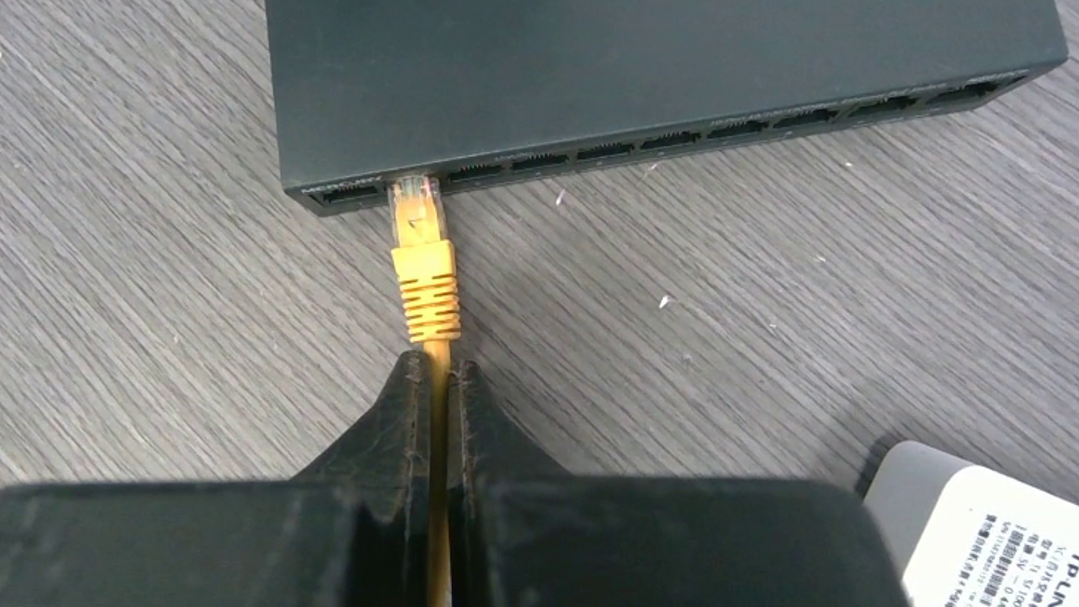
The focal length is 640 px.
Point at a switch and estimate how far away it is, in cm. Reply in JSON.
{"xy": [664, 39], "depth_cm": 13.0}
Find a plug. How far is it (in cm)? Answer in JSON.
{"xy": [424, 268], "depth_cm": 13.6}
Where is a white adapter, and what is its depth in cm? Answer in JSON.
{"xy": [991, 557], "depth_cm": 11.0}
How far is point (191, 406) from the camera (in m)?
0.16
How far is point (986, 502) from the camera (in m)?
0.11
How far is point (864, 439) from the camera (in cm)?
14.0
